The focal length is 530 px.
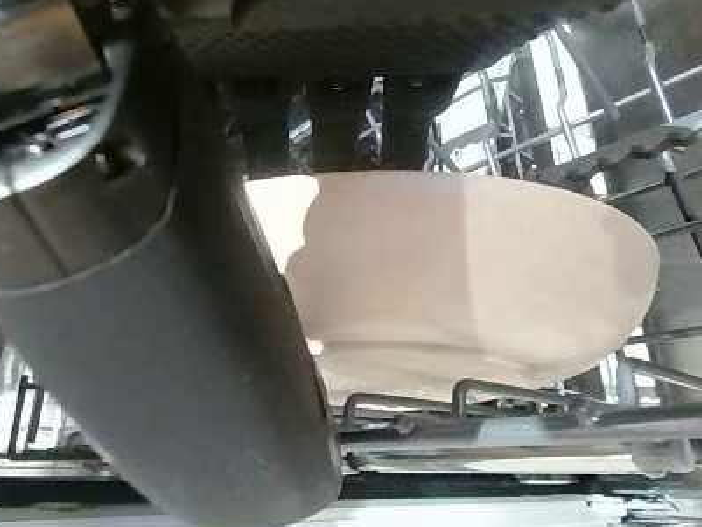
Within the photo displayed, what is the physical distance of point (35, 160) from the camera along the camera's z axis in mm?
45

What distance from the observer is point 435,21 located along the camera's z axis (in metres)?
0.063

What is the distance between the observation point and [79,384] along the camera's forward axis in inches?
2.30

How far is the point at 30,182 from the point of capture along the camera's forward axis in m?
0.043

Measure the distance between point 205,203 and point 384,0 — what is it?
0.092ft

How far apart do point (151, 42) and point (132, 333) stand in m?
0.030

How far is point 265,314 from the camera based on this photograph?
67mm

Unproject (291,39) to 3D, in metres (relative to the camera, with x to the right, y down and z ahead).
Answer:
(-0.007, -0.026, 0.062)

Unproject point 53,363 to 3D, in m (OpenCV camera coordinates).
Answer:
(-0.033, 0.011, 0.055)

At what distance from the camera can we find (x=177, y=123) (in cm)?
5.1

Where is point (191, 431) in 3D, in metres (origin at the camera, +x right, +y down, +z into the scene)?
(-0.021, 0.023, 0.068)

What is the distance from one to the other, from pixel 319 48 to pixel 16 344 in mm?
49

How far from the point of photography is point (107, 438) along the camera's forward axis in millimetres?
66

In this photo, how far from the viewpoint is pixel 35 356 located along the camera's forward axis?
55mm

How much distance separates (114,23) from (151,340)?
32mm

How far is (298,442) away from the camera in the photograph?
0.259 ft
